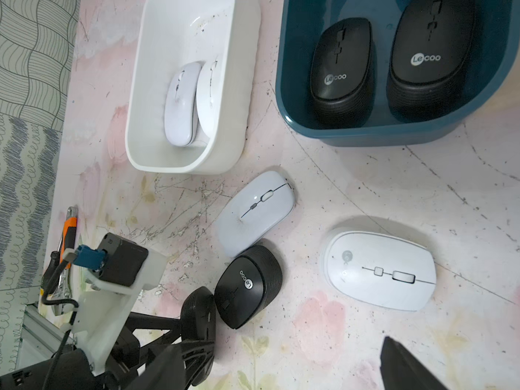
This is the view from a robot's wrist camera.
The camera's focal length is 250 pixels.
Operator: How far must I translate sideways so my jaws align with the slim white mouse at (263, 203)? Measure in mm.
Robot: left by 20
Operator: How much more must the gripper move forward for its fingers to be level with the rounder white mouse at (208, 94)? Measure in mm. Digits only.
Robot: 271
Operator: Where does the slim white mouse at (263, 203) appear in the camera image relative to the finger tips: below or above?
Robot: above
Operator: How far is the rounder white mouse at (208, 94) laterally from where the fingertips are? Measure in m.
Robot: left by 0.090
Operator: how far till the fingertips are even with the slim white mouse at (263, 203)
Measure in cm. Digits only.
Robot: 18.3
